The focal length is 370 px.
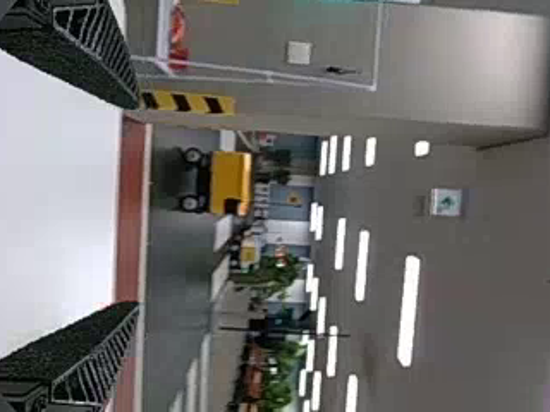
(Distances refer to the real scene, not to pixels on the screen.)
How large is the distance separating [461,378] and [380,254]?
2.67m

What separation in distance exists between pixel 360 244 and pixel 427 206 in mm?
3073

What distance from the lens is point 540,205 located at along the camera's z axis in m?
2.22

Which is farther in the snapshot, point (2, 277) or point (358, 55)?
point (358, 55)

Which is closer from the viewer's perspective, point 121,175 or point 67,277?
point 67,277

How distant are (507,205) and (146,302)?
302.4 centimetres

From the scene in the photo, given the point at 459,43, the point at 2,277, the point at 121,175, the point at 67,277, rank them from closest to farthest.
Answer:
the point at 2,277 < the point at 67,277 < the point at 459,43 < the point at 121,175

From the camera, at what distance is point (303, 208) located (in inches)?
399.08

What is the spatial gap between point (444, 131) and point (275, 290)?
24.337 feet

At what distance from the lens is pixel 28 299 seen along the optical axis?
0.47m

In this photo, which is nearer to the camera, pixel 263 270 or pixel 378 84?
pixel 378 84

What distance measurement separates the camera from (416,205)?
4214 millimetres

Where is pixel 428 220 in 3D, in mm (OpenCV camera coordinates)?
(1653, 157, 3930)

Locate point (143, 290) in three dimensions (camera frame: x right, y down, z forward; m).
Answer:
(-1.123, 0.731, 3.233)

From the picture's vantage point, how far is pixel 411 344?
4.14 metres

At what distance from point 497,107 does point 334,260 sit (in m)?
7.56

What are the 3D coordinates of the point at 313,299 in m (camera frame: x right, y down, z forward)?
(1.014, 2.433, 9.645)

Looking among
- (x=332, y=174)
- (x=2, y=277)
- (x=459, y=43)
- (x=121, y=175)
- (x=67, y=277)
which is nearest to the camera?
(x=2, y=277)

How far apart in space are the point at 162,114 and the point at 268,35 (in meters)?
0.87

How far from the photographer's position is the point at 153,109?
2.23 m

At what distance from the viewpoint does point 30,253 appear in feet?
1.52

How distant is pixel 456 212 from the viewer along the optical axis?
3118 mm

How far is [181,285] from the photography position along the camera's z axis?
14.795ft
